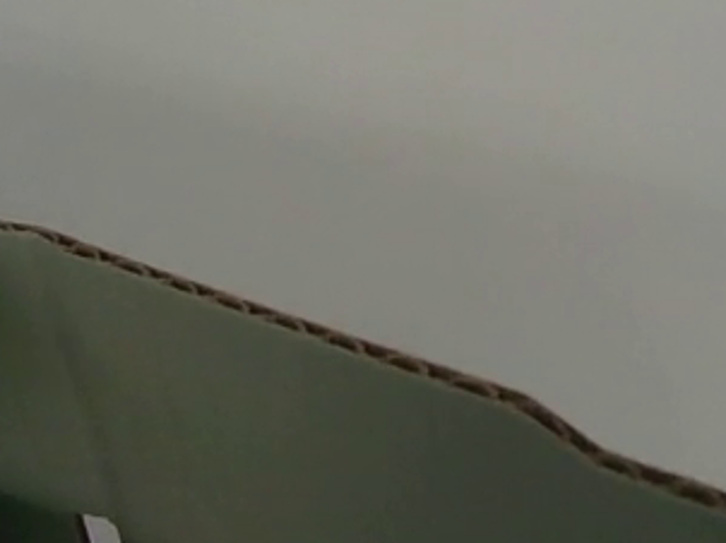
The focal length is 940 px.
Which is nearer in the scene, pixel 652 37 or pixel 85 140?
pixel 85 140

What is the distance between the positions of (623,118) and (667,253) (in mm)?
54

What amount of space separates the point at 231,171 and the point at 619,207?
4.87 inches

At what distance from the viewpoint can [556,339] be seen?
0.274 metres

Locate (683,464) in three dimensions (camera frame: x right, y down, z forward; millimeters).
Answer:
(89, 53, 260)

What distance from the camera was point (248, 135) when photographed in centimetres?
29.6

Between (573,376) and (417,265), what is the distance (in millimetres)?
55

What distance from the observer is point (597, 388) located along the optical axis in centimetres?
26.8

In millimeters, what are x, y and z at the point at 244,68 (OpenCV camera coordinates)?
(-39, -67, 309)

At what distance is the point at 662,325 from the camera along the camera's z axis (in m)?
0.280

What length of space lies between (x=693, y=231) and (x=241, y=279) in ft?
0.474

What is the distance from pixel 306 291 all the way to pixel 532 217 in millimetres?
76

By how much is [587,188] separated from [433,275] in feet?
0.207

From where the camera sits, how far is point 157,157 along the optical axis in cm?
28.9

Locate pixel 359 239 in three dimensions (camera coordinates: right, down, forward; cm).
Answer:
(-0.1, -1.0, 28.3)

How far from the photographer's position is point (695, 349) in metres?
0.278

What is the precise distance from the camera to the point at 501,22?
333 millimetres

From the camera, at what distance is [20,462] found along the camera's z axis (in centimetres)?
9.1

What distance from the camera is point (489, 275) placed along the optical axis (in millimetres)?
282
